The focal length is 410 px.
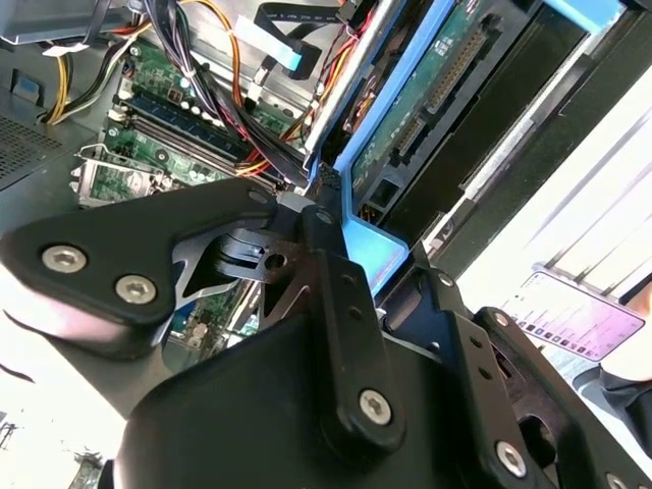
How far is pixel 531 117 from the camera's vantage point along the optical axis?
181mm

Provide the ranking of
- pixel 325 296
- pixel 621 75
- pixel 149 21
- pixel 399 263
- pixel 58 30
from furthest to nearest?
pixel 149 21
pixel 58 30
pixel 621 75
pixel 399 263
pixel 325 296

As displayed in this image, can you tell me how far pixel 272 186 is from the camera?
356 mm

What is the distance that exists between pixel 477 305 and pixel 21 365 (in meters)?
0.442

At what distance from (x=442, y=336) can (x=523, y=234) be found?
34.9cm

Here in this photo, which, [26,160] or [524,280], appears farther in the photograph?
[524,280]

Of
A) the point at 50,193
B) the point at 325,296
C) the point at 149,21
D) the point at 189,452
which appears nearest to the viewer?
the point at 189,452

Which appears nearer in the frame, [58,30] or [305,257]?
[305,257]

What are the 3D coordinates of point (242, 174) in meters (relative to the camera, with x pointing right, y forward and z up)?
(-0.059, 0.293, 0.049)

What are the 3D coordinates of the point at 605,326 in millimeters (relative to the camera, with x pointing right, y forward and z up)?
(315, 448, -94)

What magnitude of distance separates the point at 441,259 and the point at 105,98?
305 millimetres

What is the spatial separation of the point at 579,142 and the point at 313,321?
161mm

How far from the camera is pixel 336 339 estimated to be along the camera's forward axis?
73 mm

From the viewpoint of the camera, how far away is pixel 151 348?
0.069 meters

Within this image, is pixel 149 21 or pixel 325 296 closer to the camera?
pixel 325 296

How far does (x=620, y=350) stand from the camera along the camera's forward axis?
0.472m

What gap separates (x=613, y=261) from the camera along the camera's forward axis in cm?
41.3

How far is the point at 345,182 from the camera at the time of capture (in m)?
0.146

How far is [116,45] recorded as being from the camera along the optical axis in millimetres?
301

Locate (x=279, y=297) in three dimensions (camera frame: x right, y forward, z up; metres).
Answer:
(-0.012, 0.110, -0.015)

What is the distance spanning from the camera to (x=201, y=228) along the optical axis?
9.0cm

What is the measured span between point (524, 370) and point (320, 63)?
0.288 meters

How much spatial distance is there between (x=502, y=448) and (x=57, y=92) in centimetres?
40.3
